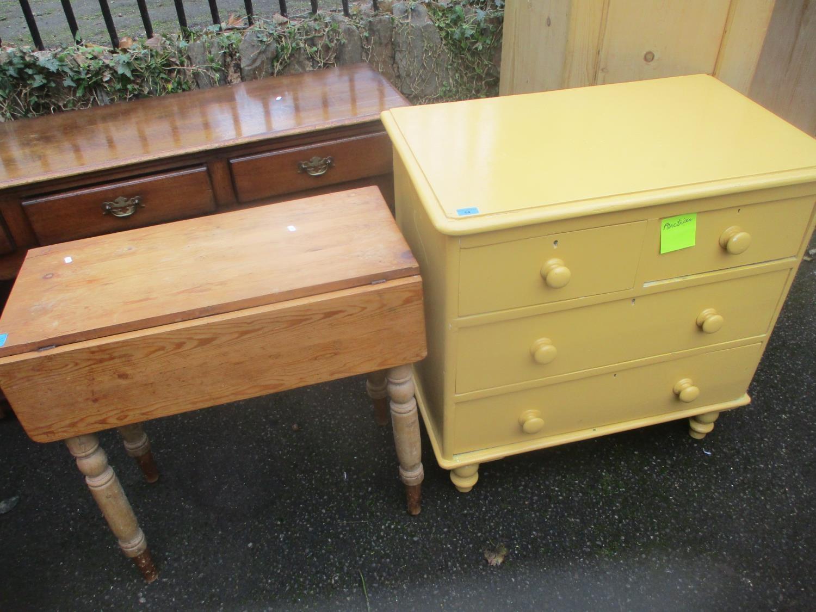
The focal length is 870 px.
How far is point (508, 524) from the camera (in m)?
2.25
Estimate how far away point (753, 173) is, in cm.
186.8
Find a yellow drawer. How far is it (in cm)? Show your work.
Pixel: (615, 331)
Edges: (456, 365), (779, 295)
Span in the image = √((779 - 456)² + (365 - 295)²) = 330 px
Physical span ≈ 78.0 cm
Depth = focal length × physical span / span in the image = 870 × 78.0 / 330 = 205.6 cm
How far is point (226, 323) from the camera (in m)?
1.79
